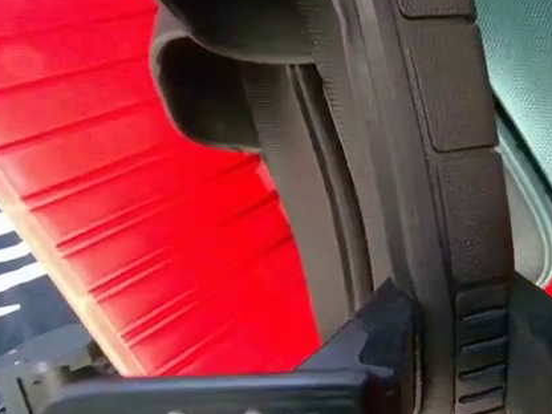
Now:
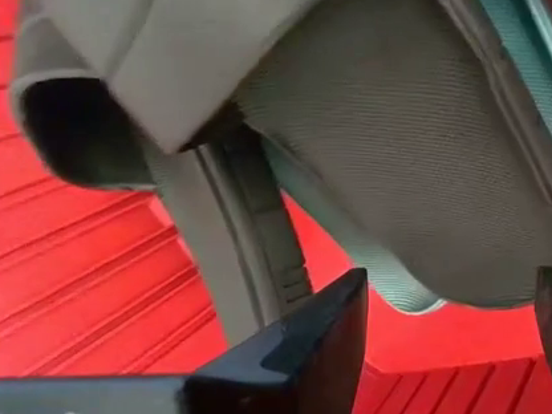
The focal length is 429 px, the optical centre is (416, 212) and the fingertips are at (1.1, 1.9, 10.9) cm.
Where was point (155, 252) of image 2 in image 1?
[255, 218]
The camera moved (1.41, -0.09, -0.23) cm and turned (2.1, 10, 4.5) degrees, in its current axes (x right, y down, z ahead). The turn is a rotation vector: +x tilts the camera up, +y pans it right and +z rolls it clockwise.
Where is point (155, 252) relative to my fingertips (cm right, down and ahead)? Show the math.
Match in image 1: (255, 218)
Lens distortion: small, but the shift is too small to rely on once the turn is undone
Depth by eye ≈ 29.1 cm
Right of the camera ≈ -17.9 cm
Down from the camera ≈ 2.8 cm
From the fingertips = (right, down, depth) - fingertips = (-17.9, 2.8, 29.1) - (1.1, 1.9, 10.9) = (-19.0, 0.9, 18.2) cm
Is that point where the fingertips would close? no
